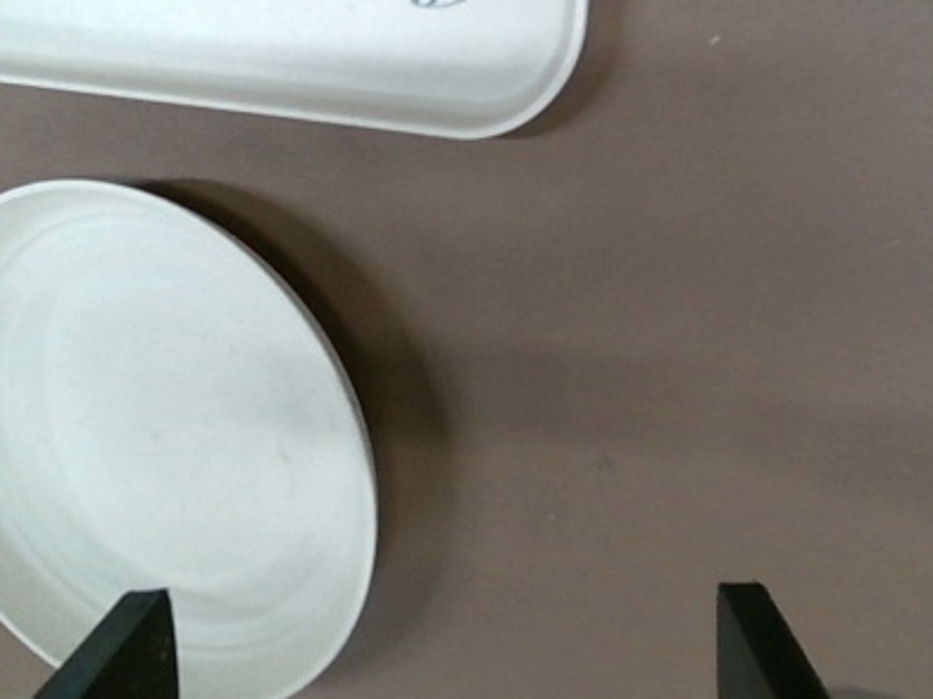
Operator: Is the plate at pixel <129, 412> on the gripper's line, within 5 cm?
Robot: No.
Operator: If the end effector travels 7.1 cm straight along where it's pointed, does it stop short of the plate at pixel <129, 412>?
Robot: Yes.
